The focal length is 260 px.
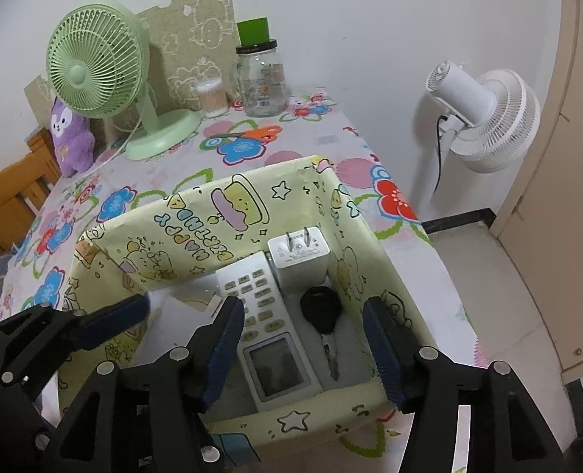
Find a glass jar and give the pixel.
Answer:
[262,82]

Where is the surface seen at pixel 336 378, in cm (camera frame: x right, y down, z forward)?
(3.0, 9.8, 16.0)

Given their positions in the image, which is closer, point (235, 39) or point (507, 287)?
point (235, 39)

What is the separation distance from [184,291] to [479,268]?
119.3cm

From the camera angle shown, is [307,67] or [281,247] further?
[307,67]

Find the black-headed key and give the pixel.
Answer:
[324,315]

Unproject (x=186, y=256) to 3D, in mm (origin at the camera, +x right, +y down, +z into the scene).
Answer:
(-83, 16, 195)

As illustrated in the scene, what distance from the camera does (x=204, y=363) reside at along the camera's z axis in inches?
2.89

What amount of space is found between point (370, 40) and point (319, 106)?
23.8 centimetres

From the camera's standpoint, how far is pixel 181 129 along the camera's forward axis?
435mm

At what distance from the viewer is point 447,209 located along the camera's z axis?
3.212 ft

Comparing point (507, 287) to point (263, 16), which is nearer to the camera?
point (263, 16)

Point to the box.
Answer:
[356,218]

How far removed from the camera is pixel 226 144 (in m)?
0.393

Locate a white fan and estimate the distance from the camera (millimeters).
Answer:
(487, 116), 408 millimeters

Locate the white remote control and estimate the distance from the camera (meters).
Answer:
[267, 328], 0.168 meters

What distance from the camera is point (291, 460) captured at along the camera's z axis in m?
0.131

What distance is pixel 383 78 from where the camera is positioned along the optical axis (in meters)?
0.533

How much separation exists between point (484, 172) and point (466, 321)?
483 mm

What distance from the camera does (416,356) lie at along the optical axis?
0.069 metres

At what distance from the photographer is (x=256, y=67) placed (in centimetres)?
37.2

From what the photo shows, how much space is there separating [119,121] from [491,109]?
2.837ft

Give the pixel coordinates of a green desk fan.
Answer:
(97, 69)
